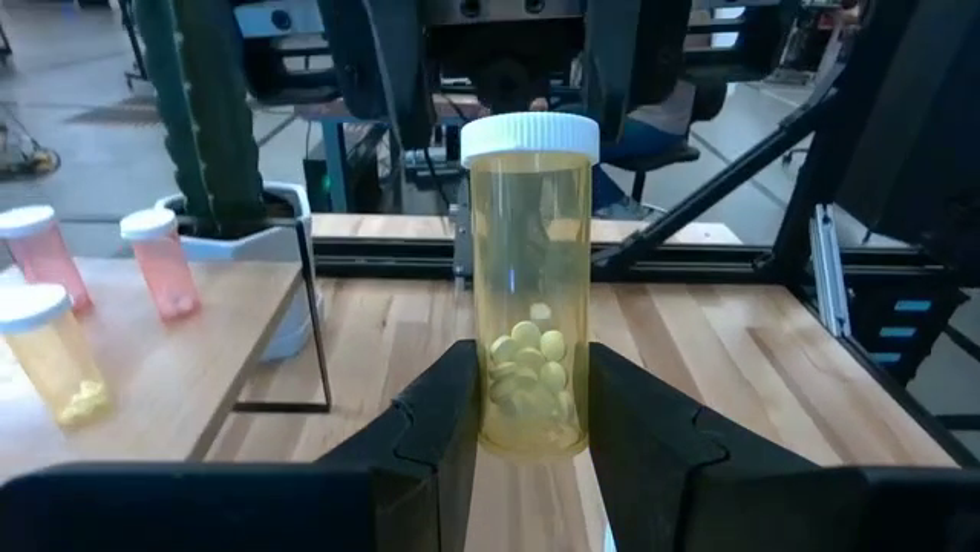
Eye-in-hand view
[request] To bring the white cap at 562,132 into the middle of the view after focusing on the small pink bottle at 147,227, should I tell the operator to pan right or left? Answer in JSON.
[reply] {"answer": "right"}
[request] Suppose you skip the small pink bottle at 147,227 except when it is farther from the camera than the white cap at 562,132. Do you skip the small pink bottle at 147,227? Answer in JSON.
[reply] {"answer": "no"}
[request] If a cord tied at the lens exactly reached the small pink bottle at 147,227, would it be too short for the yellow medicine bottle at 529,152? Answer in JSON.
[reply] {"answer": "no"}
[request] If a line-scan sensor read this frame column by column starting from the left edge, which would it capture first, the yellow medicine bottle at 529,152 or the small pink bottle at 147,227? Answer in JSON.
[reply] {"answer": "the small pink bottle"}
